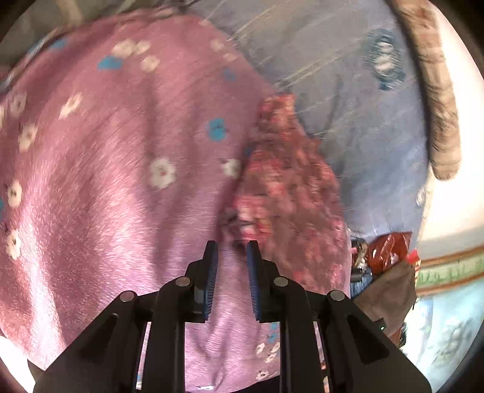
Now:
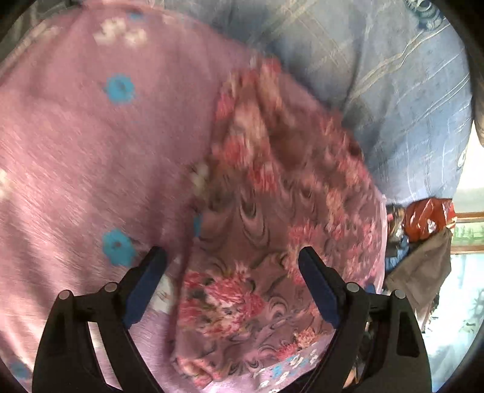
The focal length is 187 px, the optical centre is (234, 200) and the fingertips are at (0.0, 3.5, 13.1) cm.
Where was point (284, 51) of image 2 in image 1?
[294, 94]
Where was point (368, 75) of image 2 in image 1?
[339, 120]
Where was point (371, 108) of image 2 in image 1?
[340, 144]
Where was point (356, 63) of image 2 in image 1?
[333, 111]
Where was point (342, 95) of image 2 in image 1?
[321, 131]
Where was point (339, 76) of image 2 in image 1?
[321, 118]
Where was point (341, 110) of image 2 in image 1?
[319, 142]
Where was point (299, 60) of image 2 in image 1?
[301, 103]
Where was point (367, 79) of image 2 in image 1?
[338, 123]
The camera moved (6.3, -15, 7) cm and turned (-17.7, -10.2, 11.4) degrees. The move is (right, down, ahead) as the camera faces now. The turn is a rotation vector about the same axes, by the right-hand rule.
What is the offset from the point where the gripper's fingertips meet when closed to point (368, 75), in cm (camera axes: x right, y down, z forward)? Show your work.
Match in image 1: (339, 120)
Lens distortion: large, but it has little effect on this depth
Corrected for the turn = (339, 120) rotated by (17.7, 10.2, -11.4) degrees = (391, -16)
Shift in y = -16 − 75 = -91 px
Pixels from centre = -16 − 200 = -216 px
Depth = (focal length × move down − pixels from centre × move ahead) / shift = (187 × (-15) − (-216) × 7) / (-91) = (-2805 − (-1512)) / (-91) = -1293 / (-91) = 14.2 cm
Right of the camera ≈ 16.2 cm
Down from the camera ≈ -15.2 cm
Offset = (right, down, depth) − fingertips = (16.2, -15.2, 14.2) − (0.0, 3.5, 13.1) = (16.2, -18.7, 1.1) cm
If I closed now, would that point be between the fingertips? no
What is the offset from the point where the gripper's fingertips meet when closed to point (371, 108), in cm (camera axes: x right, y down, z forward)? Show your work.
Match in image 1: (340, 144)
Lens distortion: large, but it has little effect on this depth
Corrected for the turn = (340, 144) rotated by (17.7, 10.2, -11.4) degrees = (392, 25)
Shift in y = 25 − 108 = -83 px
Pixels from centre = 25 − 200 = -175 px
Depth = (focal length × move down − pixels from centre × move ahead) / shift = (187 × (-15) − (-175) × 7) / (-83) = (-2805 − (-1225)) / (-83) = -1580 / (-83) = 19.0 cm
Right of the camera ≈ 19.8 cm
Down from the camera ≈ -13.2 cm
Offset = (right, down, depth) − fingertips = (19.8, -13.2, 19.0) − (0.0, 3.5, 13.1) = (19.8, -16.7, 5.9) cm
If I closed now, would that point be between the fingertips? no
